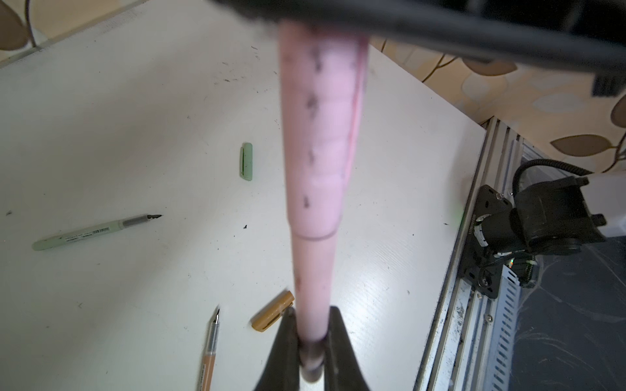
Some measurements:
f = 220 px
Depth estimate for the green pen at x=94, y=231, please. I need it in mm. Answer in a sentence.
Answer: The distance between the camera and the green pen at x=94, y=231 comes out to 260 millimetres.
Depth estimate for the spot at pixel x=461, y=137, please. I need it in mm. Answer in a sentence.
Answer: The distance between the camera and the spot at pixel x=461, y=137 comes out to 477 millimetres.
Depth estimate for the spot at pixel x=264, y=176, please. I need it in mm. Answer in a sentence.
Answer: The distance between the camera and the spot at pixel x=264, y=176 comes out to 338 millimetres.
Depth estimate for the spot at pixel x=356, y=256, please. I need it in mm. Answer in a sentence.
Answer: The distance between the camera and the spot at pixel x=356, y=256 comes out to 328 millimetres.
